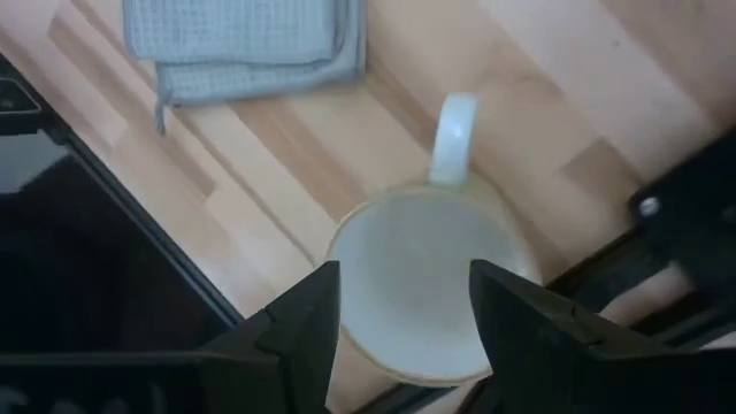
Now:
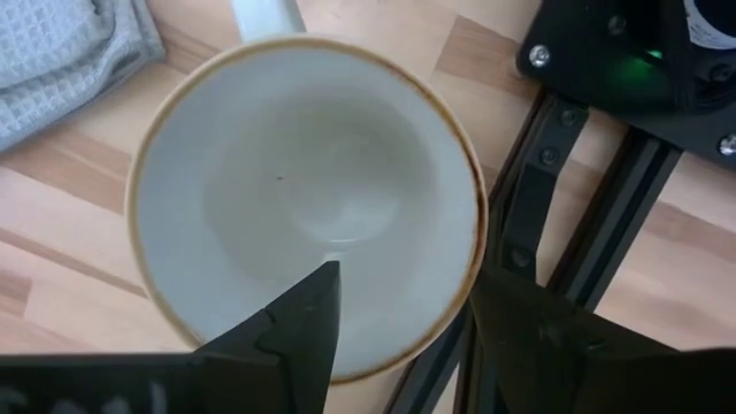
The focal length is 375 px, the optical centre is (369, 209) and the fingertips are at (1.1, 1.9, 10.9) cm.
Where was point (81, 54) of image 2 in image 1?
[309, 61]
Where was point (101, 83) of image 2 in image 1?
[314, 84]
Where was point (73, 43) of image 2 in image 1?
[309, 55]
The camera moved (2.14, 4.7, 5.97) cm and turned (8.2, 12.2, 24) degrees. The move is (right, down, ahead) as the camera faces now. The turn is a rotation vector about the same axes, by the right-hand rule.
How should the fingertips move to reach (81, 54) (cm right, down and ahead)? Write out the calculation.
In image 1: (309, 61)
Lens distortion: small
Without the rotation = (309, 61) rotated by (-8.2, -12.2, -24) degrees = (182, 165)
Shift in y = 165 - 54 = 111 px
Pixels from centre = 165 - 209 = -44 px
Depth = (focal length × move down - pixels from centre × move ahead) / shift = (375 × 4.7 - (-44) × 5.97) / 111 = (1762.5 - (-262.68)) / 111 = 2025.18 / 111 = 18.2 cm
Right of the camera ≈ -14.2 cm
Down from the camera ≈ -7.6 cm
From the fingertips = (right, down, depth) - fingertips = (-14.2, -7.6, 18.2) - (1.1, 1.9, 10.9) = (-15.3, -9.5, 7.3) cm
Would closing now pinch that exact spot? no
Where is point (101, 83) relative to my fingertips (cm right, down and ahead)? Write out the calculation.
In image 1: (314, 84)
Lens distortion: small
Without the rotation = (314, 84) rotated by (-8.2, -12.2, -24) degrees = (196, 184)
Shift in y = 184 - 83 = 101 px
Pixels from centre = 184 - 209 = -25 px
Depth = (focal length × move down - pixels from centre × move ahead) / shift = (375 × 4.7 - (-25) × 5.97) / 101 = (1762.5 - (-149.25)) / 101 = 1911.75 / 101 = 18.9 cm
Right of the camera ≈ -13.7 cm
Down from the camera ≈ -6.4 cm
From the fingertips = (right, down, depth) - fingertips = (-13.7, -6.4, 18.9) - (1.1, 1.9, 10.9) = (-14.8, -8.3, 8.0) cm
Would closing now pinch that exact spot? no
